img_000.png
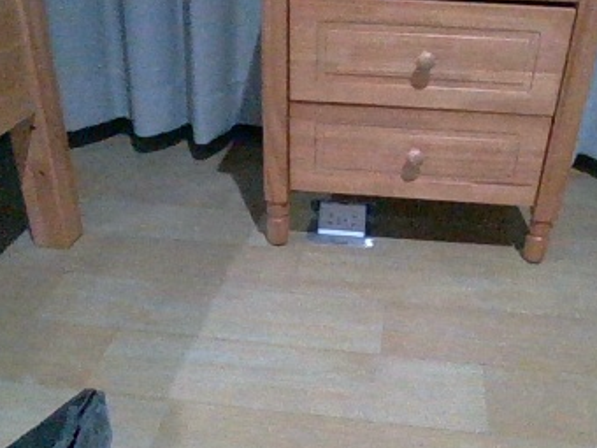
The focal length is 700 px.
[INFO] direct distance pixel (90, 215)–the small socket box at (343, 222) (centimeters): 44.5
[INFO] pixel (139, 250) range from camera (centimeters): 113.9
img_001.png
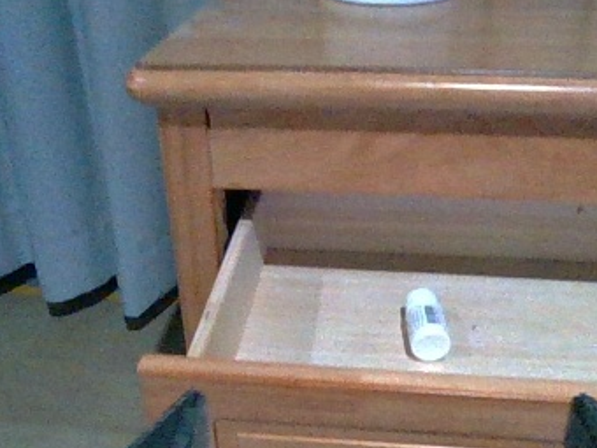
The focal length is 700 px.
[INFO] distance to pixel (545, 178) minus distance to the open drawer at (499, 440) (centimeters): 13.1
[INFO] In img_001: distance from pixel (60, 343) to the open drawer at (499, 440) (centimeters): 79.0
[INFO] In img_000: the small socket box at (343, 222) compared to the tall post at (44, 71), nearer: tall post
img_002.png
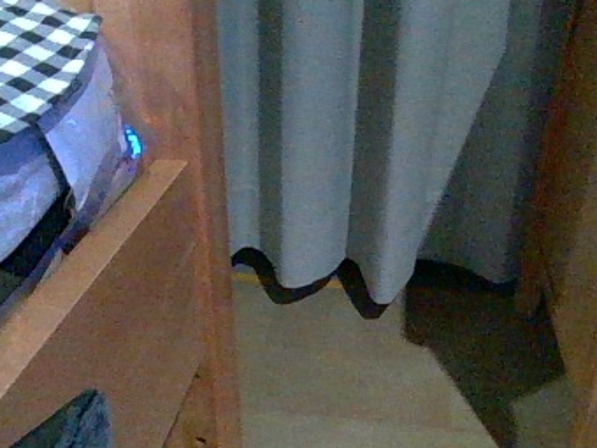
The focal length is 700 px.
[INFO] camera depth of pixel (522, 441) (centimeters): 76.3
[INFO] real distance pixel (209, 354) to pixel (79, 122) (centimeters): 22.8
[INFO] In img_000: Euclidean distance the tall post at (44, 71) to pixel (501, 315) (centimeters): 71.2
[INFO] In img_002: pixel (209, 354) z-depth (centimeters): 54.2
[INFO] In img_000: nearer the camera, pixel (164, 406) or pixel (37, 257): pixel (164, 406)
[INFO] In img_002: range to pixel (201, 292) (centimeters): 51.5
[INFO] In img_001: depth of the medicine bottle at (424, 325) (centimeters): 50.6
